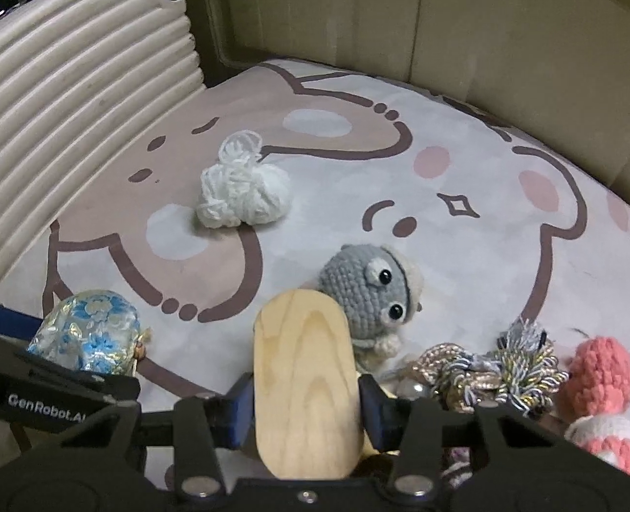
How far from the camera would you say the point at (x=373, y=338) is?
Relative to the camera, the point at (x=373, y=338) sits at a depth of 0.179 metres.

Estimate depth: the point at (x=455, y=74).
From the lens, the point at (x=455, y=74) is about 0.330 metres away.

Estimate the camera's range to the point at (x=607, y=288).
The point at (x=607, y=288) sits 0.226 metres from the camera.

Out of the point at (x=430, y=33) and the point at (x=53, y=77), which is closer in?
Looking at the point at (x=430, y=33) and the point at (x=53, y=77), the camera sits closer to the point at (x=53, y=77).

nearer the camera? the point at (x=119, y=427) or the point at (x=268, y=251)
In the comparison between the point at (x=119, y=427) and the point at (x=268, y=251), the closer to the camera is the point at (x=119, y=427).

